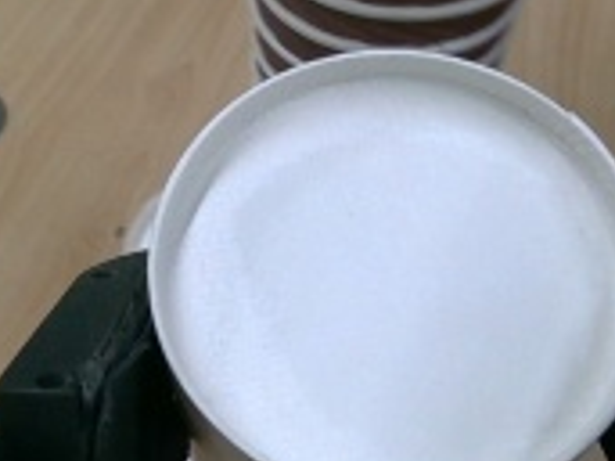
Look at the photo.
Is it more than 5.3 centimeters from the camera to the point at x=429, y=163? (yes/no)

Yes.

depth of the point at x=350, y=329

8.3 centimeters.

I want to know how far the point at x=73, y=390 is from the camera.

7.1 centimeters.

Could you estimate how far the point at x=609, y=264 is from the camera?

8.7 centimeters.

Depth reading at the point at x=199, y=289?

8.6 centimeters.

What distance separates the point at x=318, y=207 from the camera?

9.1 centimeters.

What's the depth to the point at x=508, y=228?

9.0 centimeters.

